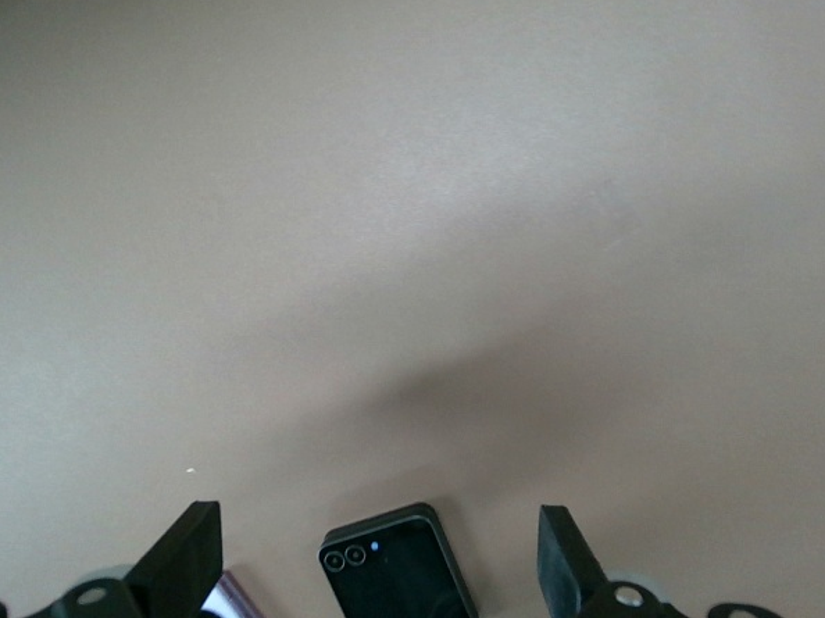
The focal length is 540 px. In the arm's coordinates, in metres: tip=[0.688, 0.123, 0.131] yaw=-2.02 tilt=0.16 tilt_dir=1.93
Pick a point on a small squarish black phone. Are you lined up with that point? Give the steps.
Small squarish black phone: pixel (390, 567)
Going straight down, the gripper lands at: (424, 374)
Error right in the image ≈ -0.019 m
Error up in the image ≈ -0.110 m
Image right, in the arm's axes = (cos(yaw), sin(yaw)) = (cos(-2.02), sin(-2.02)) = (-0.434, -0.901)
Image up, in the arm's axes = (-sin(yaw), cos(yaw)) = (0.901, -0.434)
Move = error right × image right + error up × image up = -0.019 × (-0.434, -0.901) + (-0.110) × (0.901, -0.434) = (-0.091, 0.065) m
Target = tip + move = (0.688, 0.123) + (-0.091, 0.065) = (0.597, 0.188) m
Length of the move = √((-0.091)² + 0.065²) = 0.112 m
Lined up (within 0.02 m)? 0.112 ≥ 0.02, so no
